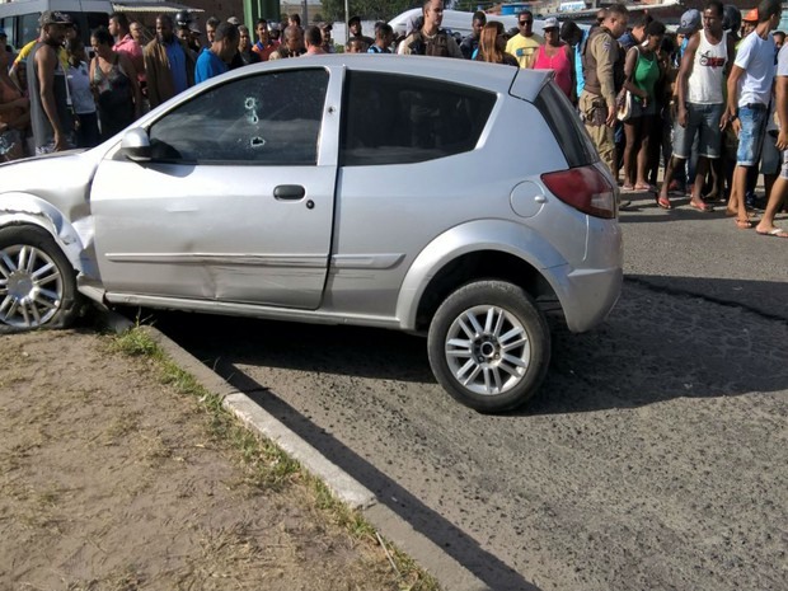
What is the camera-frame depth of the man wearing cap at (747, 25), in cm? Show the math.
Opposite edges: (756, 8), (740, 39)
True span across the view ≈ 41.6 cm
Span in the image = sqrt((756 - 740)^2 + (39 - 8)^2) = 35 px
Focal length ≈ 810 px
Depth = focal length * true span / span in the image = 810 * 41.6 / 35 = 962.7 cm
